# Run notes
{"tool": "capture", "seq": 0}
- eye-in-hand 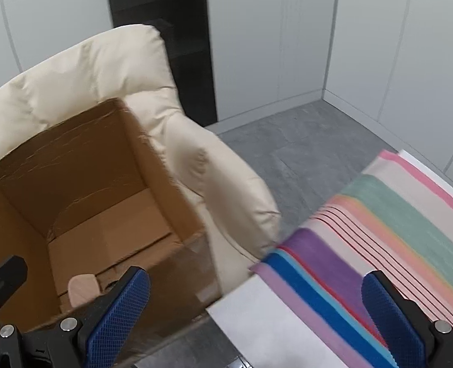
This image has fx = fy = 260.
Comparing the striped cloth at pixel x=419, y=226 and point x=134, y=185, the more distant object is point x=134, y=185.
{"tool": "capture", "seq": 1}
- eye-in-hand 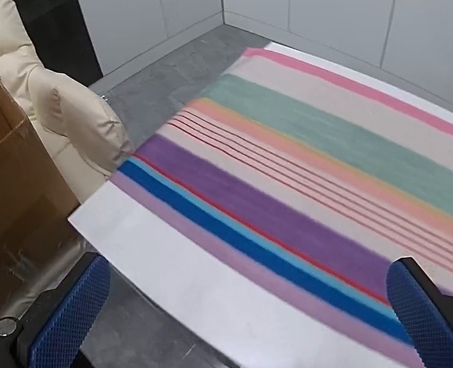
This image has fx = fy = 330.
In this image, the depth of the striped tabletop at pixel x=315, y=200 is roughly 44 cm.
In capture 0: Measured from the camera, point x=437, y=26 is 64 cm away.
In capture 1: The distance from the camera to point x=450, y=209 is 40 cm.
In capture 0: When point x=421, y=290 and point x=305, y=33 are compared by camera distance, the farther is point x=305, y=33.
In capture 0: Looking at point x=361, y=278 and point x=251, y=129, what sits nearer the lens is point x=361, y=278.
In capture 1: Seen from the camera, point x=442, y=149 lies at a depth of 46 cm.
